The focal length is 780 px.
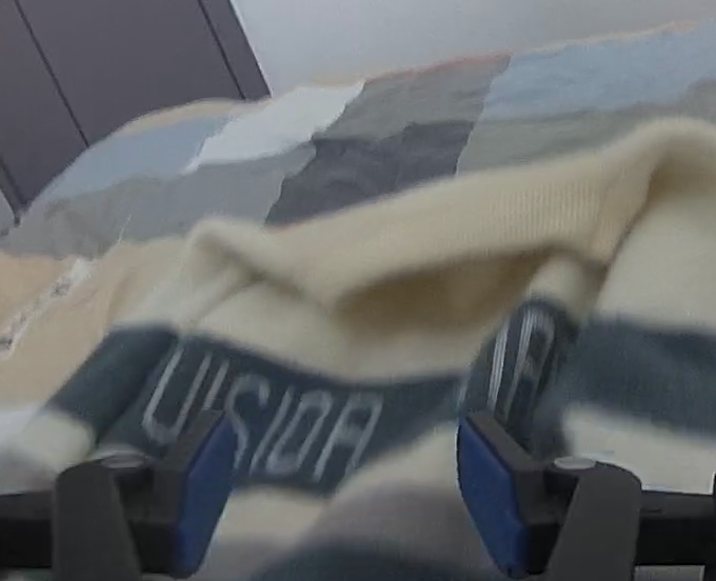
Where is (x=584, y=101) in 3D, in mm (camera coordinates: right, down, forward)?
(195, -160, 640)

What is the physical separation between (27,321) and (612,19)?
949mm

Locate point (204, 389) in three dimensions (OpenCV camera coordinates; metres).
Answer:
(-0.090, 0.059, 0.456)

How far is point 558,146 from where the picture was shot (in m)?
0.594

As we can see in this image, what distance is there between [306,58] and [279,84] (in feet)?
0.280

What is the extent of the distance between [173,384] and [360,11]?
39.00 inches

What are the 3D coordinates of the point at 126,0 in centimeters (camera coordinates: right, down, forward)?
(-46.3, -57.9, 145.1)

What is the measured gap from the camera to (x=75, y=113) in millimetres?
1678

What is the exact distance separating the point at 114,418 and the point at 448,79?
1.684 feet

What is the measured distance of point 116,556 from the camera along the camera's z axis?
74mm

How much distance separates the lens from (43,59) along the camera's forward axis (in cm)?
162.2

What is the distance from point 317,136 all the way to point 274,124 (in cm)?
9.8

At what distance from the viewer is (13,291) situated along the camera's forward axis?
2.495ft

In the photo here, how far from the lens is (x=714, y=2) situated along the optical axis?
3.447 ft

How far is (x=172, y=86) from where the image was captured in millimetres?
1535

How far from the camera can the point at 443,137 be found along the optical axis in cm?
69.1

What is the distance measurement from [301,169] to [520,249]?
362mm

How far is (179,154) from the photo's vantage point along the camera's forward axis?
0.909 meters
